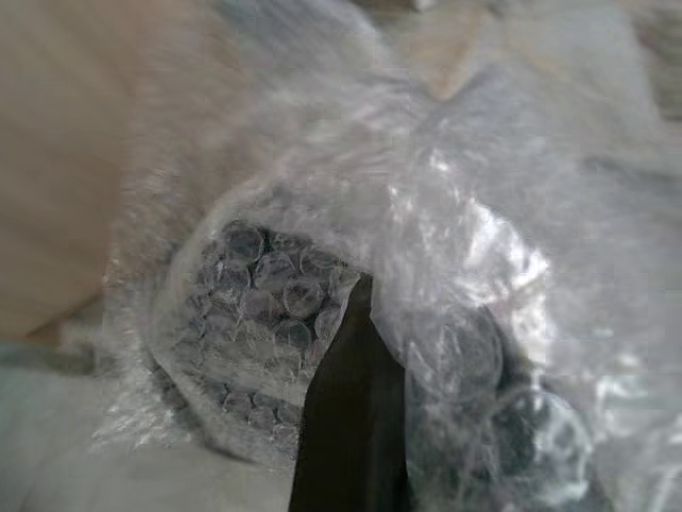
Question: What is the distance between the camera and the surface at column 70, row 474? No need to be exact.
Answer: 0.79 m.

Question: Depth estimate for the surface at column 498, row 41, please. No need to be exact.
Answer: 0.85 m.

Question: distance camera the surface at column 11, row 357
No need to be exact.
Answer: 0.84 m.

